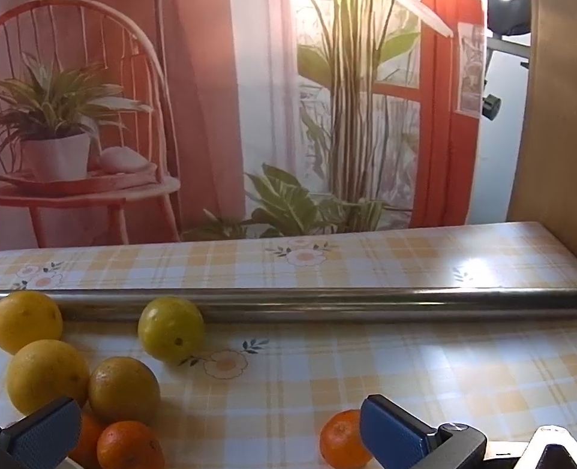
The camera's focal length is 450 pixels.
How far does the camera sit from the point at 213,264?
440 millimeters

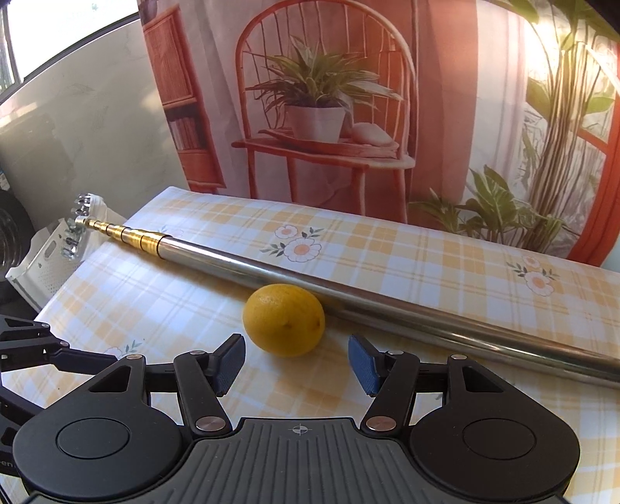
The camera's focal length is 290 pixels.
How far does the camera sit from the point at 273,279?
250 millimeters

